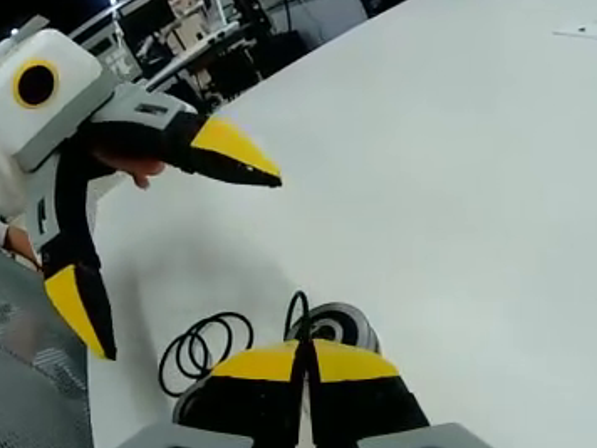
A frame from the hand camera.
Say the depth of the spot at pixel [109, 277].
approx. 32.6 centimeters
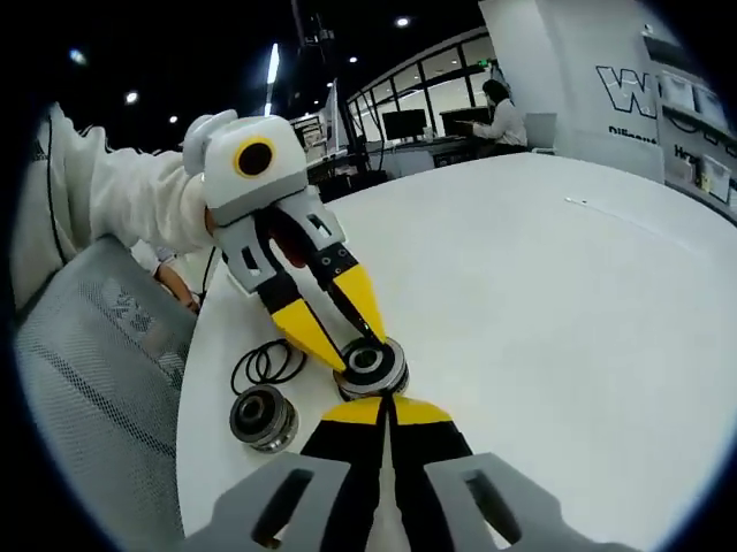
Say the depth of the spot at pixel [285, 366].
approx. 16.3 centimeters
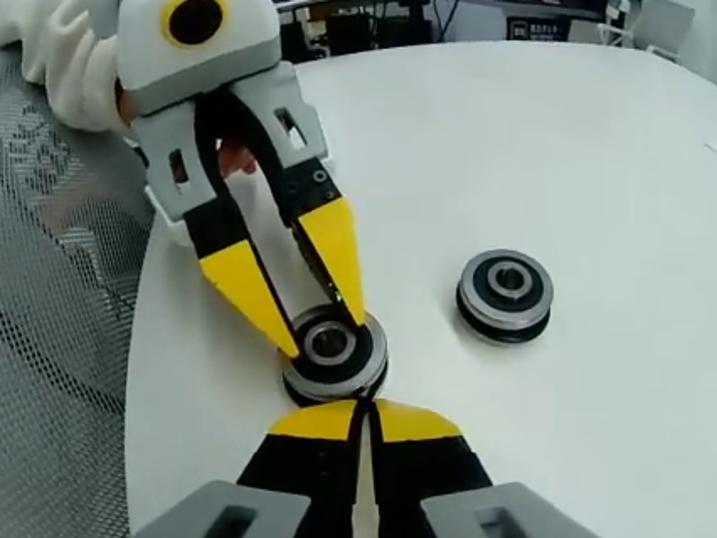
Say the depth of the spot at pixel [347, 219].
approx. 13.3 centimeters
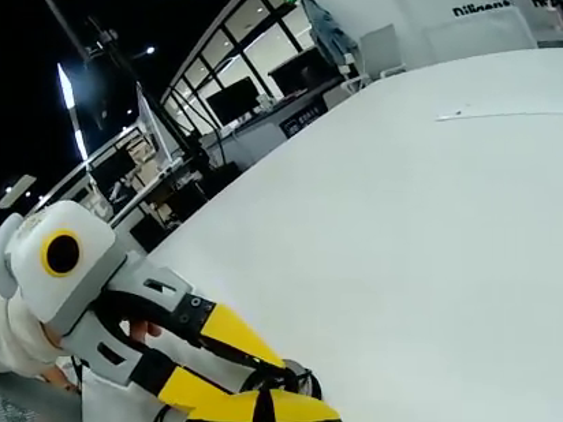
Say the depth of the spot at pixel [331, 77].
approx. 235.9 centimeters
